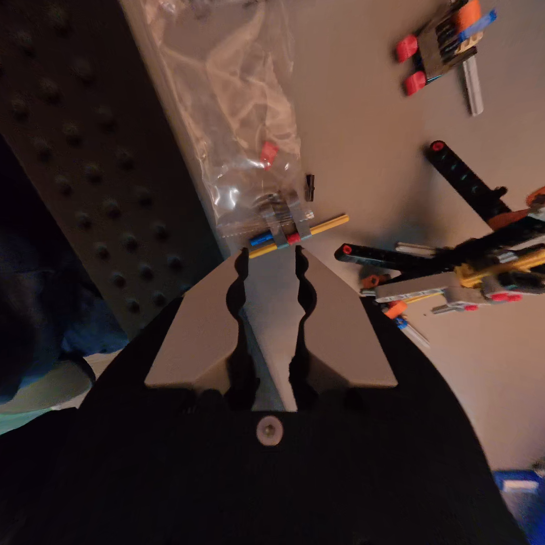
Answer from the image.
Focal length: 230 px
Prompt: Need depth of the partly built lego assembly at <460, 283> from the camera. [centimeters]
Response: 11.1 centimeters or so.

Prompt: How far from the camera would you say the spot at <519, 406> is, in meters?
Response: Somewhere near 0.187 meters.

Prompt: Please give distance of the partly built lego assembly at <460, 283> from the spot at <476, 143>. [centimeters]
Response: I get 8.5 centimeters.

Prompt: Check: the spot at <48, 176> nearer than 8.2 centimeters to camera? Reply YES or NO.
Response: NO

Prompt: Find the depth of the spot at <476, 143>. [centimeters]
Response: Maybe 13.0 centimeters.

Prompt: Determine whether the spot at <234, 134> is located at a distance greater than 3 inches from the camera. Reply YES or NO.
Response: YES

